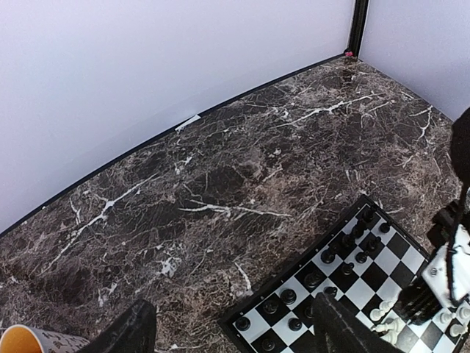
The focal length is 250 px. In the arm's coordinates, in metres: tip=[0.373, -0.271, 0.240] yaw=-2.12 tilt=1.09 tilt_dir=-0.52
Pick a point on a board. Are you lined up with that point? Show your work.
Board: pixel (376, 281)
Where the gripper would land if lowered vertically: (246, 334)
Error right in the picture ~ 0.172 m
Error up in the picture ~ 0.046 m
Picture right, in the arm's axes = (cos(yaw), sin(yaw)) = (cos(-2.12), sin(-2.12)) = (-0.522, -0.853)
Picture up, in the arm's axes = (-sin(yaw), cos(yaw)) = (0.853, -0.522)
Move = error right * picture right + error up * picture up = 0.172 * (-0.522, -0.853) + 0.046 * (0.853, -0.522) = (-0.051, -0.171) m
New position = tip + move = (0.373, -0.271) + (-0.051, -0.171) = (0.322, -0.442) m
Distance to move = sqrt((-0.051)**2 + (-0.171)**2) = 0.178 m
Lined up (within 0.02 m)? 0.178 >= 0.02, so no
